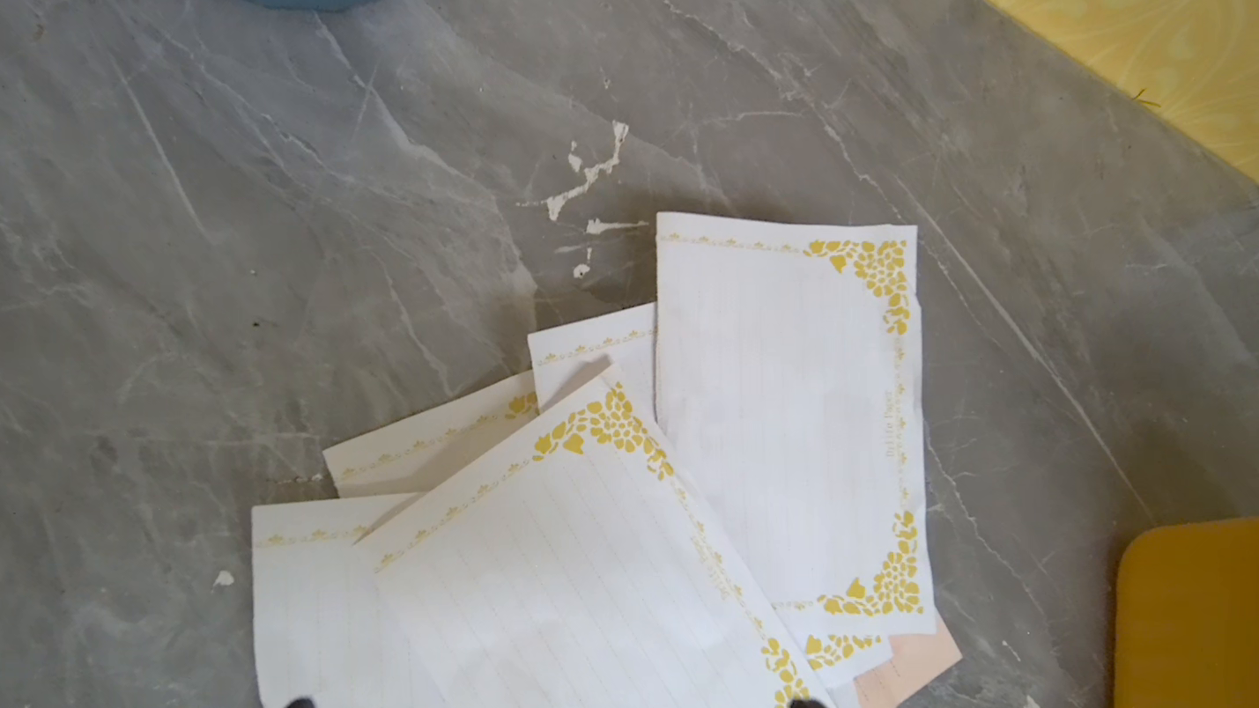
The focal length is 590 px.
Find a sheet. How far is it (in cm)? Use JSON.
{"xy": [790, 340], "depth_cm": 22.4}
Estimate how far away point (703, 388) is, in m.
0.22
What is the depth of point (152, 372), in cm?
17.5
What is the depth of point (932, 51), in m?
0.35
